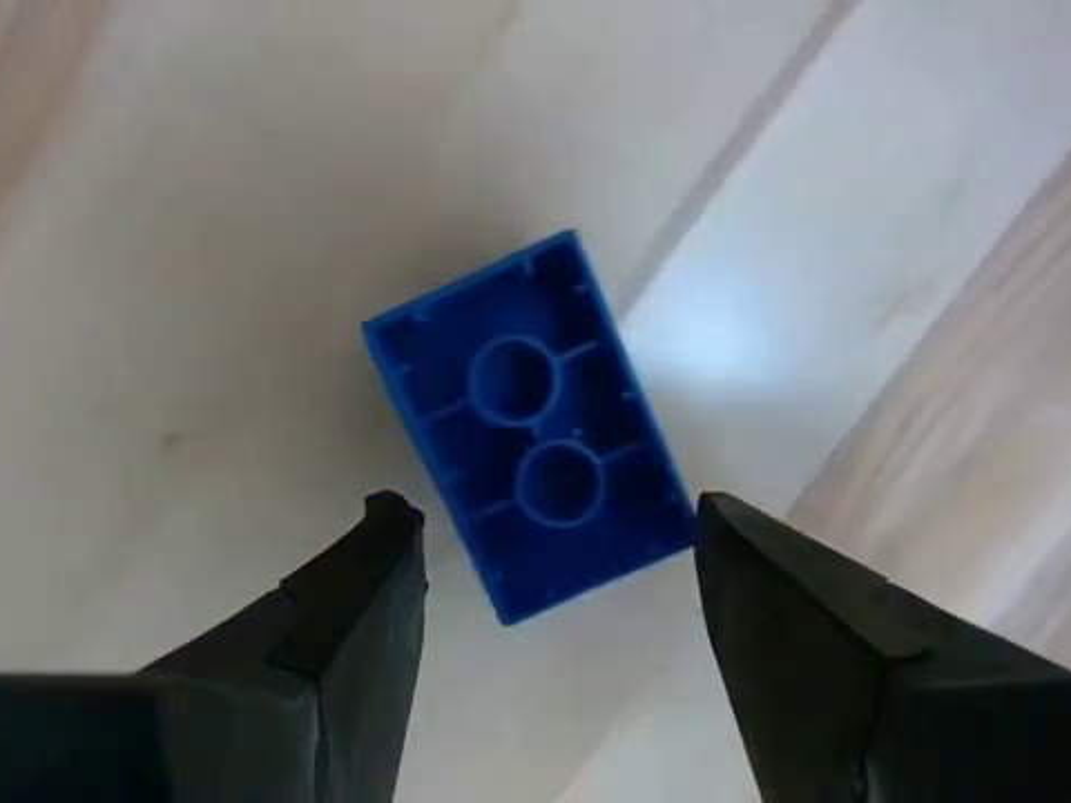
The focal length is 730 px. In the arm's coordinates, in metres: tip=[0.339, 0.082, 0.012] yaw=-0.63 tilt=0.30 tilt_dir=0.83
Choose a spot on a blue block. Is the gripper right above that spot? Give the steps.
Blue block: at (503, 364)
Where the gripper would land: (554, 528)
Offset right in the image: about -0.008 m
Offset up in the image: about 0.025 m
Image right, in the arm's axes = (cos(yaw), sin(yaw)) = (cos(-0.63), sin(-0.63)) = (0.808, -0.589)
Image up, in the arm's axes = (-sin(yaw), cos(yaw)) = (0.589, 0.808)
Move = offset right * image right + offset up * image up = -0.008 * (0.808, -0.589) + 0.025 * (0.589, 0.808) = (0.008, 0.025) m
Target = tip + move = (0.339, 0.082) + (0.008, 0.025) = (0.347, 0.107) m
Distance to move = sqrt(0.008^2 + 0.025^2) = 0.026 m
Lined up (within 0.02 m)? 0.026 >= 0.02, so no
